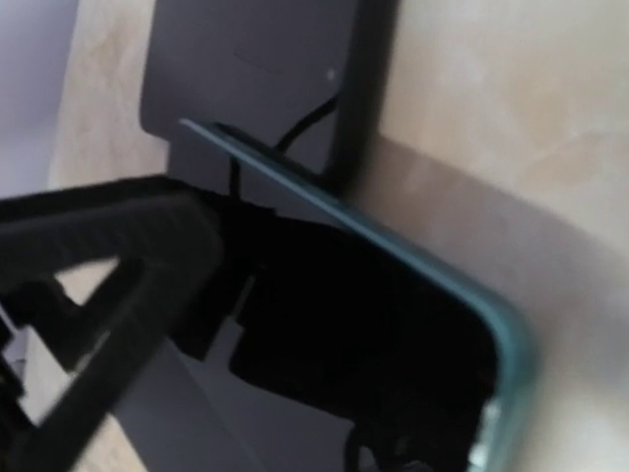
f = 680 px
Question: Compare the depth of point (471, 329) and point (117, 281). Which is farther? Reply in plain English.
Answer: It's point (117, 281).

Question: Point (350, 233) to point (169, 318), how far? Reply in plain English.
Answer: Around 0.040 metres.

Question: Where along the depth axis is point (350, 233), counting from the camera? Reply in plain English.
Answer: Roughly 0.134 metres.

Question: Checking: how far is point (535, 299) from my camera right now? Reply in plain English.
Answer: Somewhere near 0.118 metres.

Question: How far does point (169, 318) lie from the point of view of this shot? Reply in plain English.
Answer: Its depth is about 0.134 metres.

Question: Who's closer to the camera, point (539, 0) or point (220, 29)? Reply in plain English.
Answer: The nearer one is point (539, 0).

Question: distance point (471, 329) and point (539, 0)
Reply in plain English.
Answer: approx 0.062 metres

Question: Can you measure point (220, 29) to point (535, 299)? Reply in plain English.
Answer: It comes to 0.135 metres.

